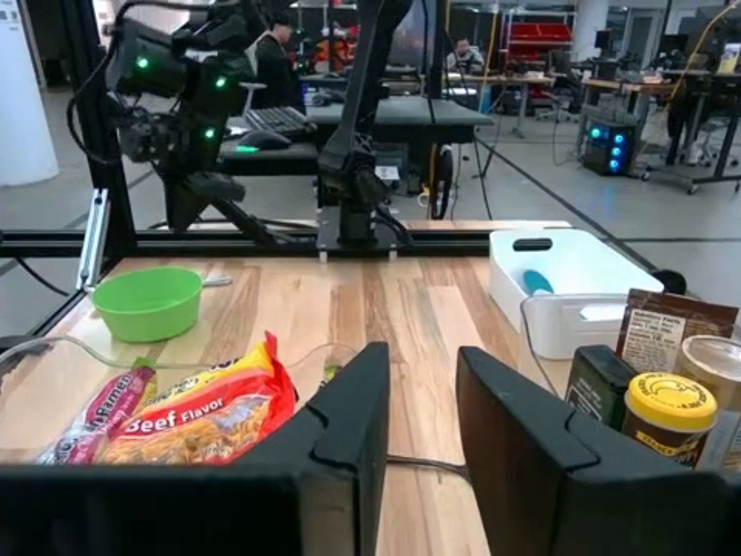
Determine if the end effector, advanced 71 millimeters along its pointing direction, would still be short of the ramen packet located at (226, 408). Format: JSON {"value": true}
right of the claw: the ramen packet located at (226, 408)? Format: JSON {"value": false}
